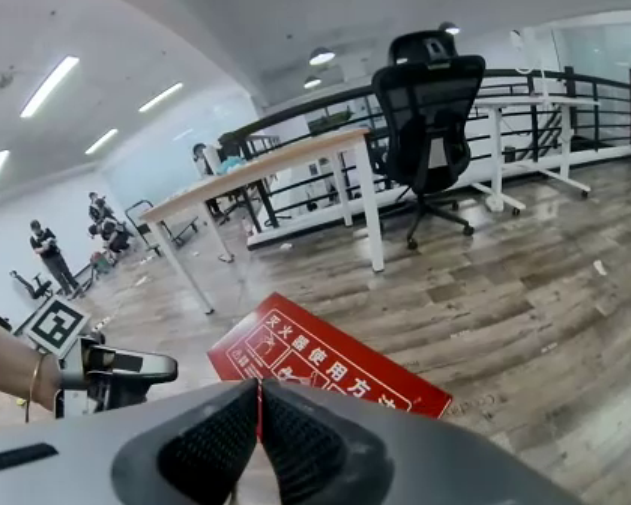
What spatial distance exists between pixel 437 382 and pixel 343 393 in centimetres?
66.0

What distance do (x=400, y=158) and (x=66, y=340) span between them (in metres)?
1.401

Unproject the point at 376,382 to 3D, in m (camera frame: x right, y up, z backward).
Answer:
(0.082, -0.159, -0.263)

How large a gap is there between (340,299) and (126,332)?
66.10 inches

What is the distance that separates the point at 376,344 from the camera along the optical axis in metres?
0.912

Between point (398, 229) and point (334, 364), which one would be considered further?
point (398, 229)

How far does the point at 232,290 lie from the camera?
1530mm

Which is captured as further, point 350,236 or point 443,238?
point 350,236

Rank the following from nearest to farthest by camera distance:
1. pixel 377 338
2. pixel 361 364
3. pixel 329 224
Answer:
pixel 361 364, pixel 377 338, pixel 329 224

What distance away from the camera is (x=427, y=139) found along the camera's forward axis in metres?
1.052

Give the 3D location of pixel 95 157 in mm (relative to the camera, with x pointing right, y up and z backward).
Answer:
(-5660, 2764, -4080)

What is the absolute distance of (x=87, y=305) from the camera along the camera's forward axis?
6.769 ft

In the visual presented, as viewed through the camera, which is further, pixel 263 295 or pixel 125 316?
pixel 125 316

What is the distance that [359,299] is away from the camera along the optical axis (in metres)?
1.165

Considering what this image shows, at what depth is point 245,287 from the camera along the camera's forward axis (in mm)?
1518

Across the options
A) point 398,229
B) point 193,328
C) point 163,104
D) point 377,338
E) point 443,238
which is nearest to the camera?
point 377,338

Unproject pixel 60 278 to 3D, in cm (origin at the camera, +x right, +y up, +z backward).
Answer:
(-486.1, -42.7, -267.2)

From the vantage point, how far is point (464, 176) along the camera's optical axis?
195.6 cm

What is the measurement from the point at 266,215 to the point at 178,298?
1.249 meters

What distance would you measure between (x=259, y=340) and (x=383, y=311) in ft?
2.658

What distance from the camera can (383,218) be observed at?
5.982 ft

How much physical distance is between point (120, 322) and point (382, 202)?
2581 mm

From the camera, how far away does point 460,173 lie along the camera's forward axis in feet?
3.884
